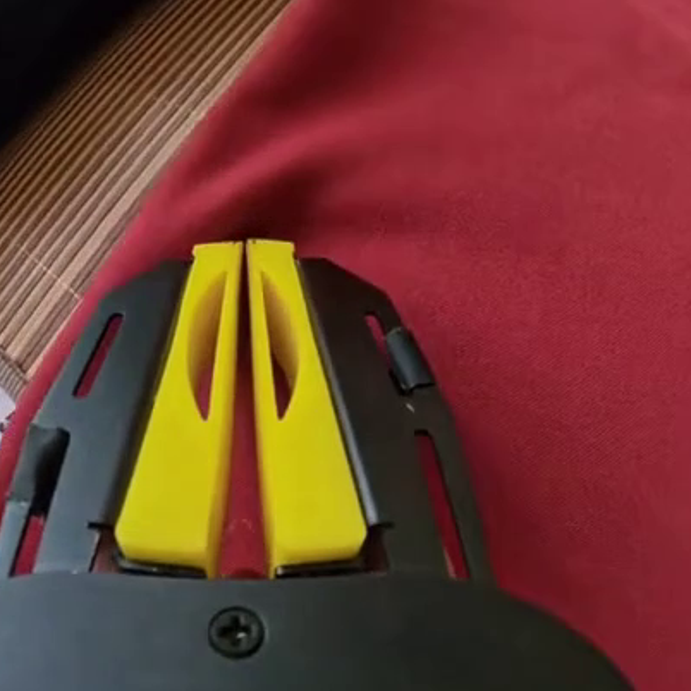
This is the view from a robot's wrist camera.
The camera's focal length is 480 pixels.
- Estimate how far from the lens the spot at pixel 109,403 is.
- 3 in.
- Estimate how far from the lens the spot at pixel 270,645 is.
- 2 in.
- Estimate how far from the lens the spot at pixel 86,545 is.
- 2 in.
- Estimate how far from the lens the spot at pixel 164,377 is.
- 3 in.
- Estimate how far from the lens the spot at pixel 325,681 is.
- 2 in.
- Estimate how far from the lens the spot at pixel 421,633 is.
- 2 in.
